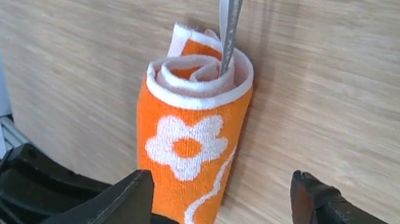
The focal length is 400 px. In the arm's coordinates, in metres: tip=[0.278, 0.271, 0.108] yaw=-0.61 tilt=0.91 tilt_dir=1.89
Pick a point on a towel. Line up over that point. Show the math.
Towel: pixel (191, 144)
Spot straight below the gripper: (351, 122)
Gap right in the image ≈ -0.073 m
Gap up in the image ≈ -0.021 m
Image right, in the arm's axes = (cos(yaw), sin(yaw)) = (cos(-0.61), sin(-0.61)) = (0.820, -0.573)
Image up, in the arm's axes = (-sin(yaw), cos(yaw)) = (0.573, 0.820)
Move = gap right * image right + gap up * image up = -0.073 * (0.820, -0.573) + (-0.021) * (0.573, 0.820) = (-0.072, 0.025) m
New position = tip + move = (0.278, 0.271) + (-0.072, 0.025) = (0.206, 0.296) m
Length of the move = sqrt((-0.072)^2 + 0.025^2) = 0.076 m
Lined up before the move (within 0.02 m)? 0.076 >= 0.02, so no
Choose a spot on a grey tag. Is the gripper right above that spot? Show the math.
Grey tag: pixel (232, 17)
Spot straight below the gripper: (351, 122)
Gap right in the image ≈ -0.058 m
Gap up in the image ≈ 0.052 m
Image right, in the arm's axes = (cos(yaw), sin(yaw)) = (cos(-0.61), sin(-0.61)) = (0.820, -0.573)
Image up, in the arm's axes = (-sin(yaw), cos(yaw)) = (0.573, 0.820)
Move = gap right * image right + gap up * image up = -0.058 * (0.820, -0.573) + 0.052 * (0.573, 0.820) = (-0.018, 0.076) m
New position = tip + move = (0.278, 0.271) + (-0.018, 0.076) = (0.260, 0.347) m
Length of the move = sqrt((-0.018)^2 + 0.076^2) = 0.078 m
Lined up (within 0.02 m)? 0.078 >= 0.02, so no
